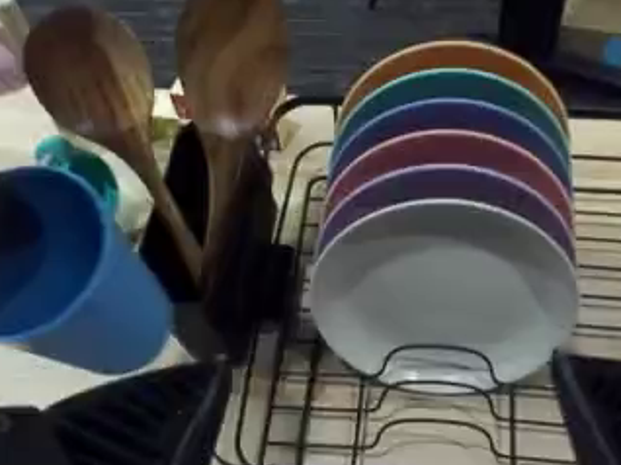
Tell me the distance from the camera to the white plate at x=444, y=274. Answer: 469 millimetres.
Can you measure the cup at x=88, y=321 to the dark utensil holder at x=219, y=321? Answer: 172 millimetres.
farther from camera: the dark utensil holder at x=219, y=321 or the cup at x=88, y=321? Answer: The dark utensil holder.
How wide does the white plate at x=444, y=274 measure? Answer: 172 millimetres.
